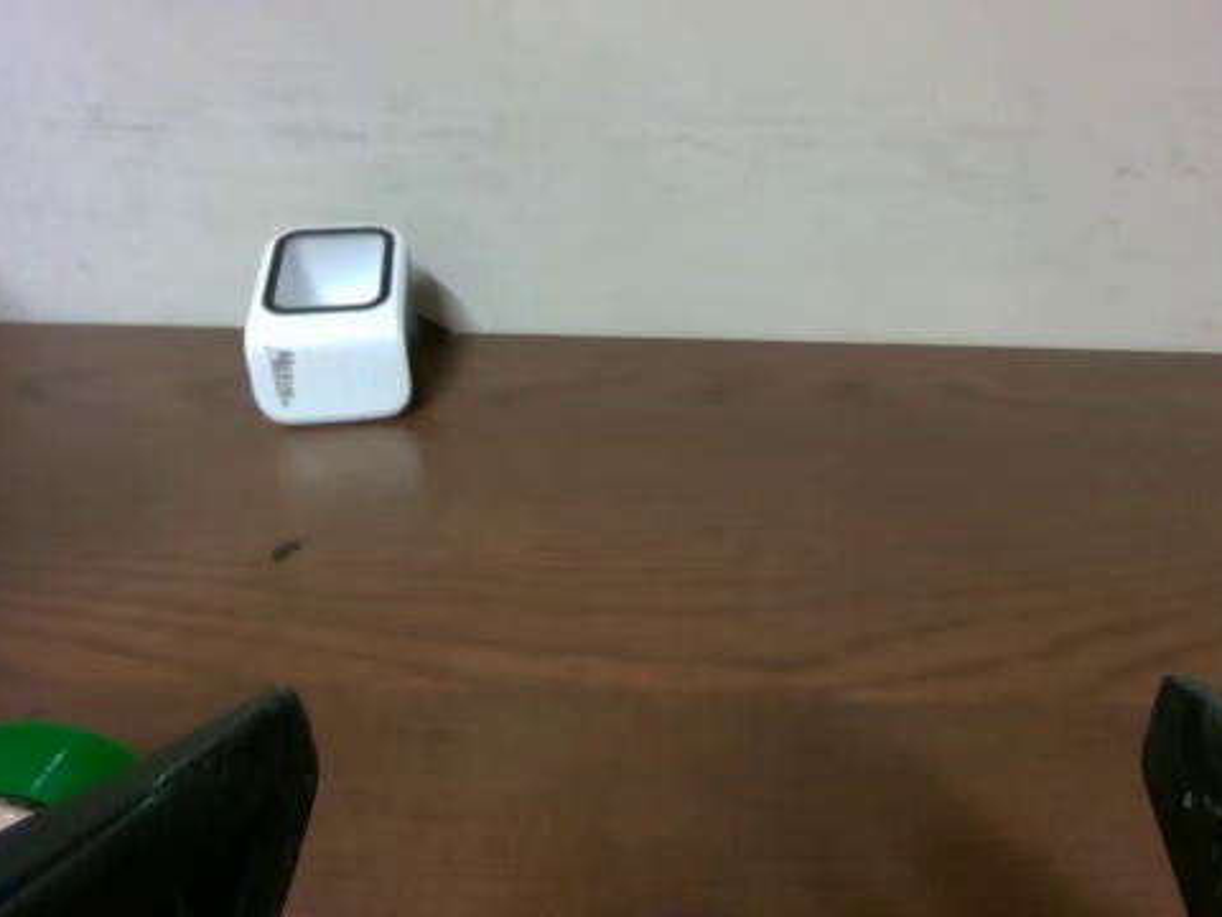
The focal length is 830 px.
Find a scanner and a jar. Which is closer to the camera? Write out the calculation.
Scanner: at (329, 324), depth ~ 46.7 cm
Jar: at (11, 765), depth ~ 20.9 cm
Compare the depths: 20.9 < 46.7
Answer: jar
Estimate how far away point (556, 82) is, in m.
0.528
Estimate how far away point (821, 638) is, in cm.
34.4
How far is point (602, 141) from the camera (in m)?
0.545
